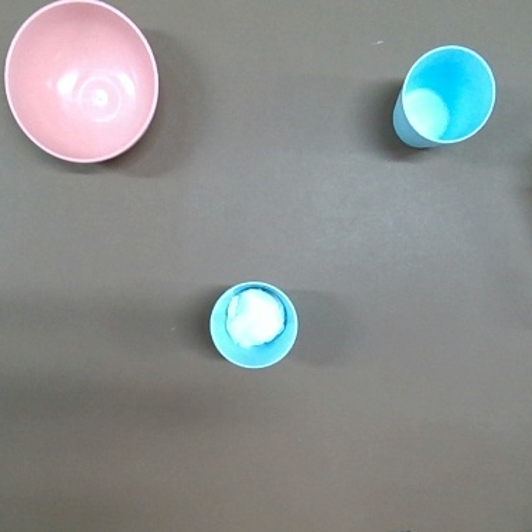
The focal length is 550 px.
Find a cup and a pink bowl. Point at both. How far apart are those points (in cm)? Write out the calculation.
Cup: pixel (447, 98), depth: about 50.7 cm
Pink bowl: pixel (82, 81), depth: about 50.9 cm
Gap across the image: about 34.1 cm
Depth gap = 50.9 - 50.7 = 0.2 cm
Straight-line distance = sqrt(gap across the image^2 + depth gap^2) = sqrt(34.1^2 + 0.2^2) = 34.1 cm
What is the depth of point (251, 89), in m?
0.518
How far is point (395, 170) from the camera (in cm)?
52.9
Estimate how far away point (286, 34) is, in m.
0.509
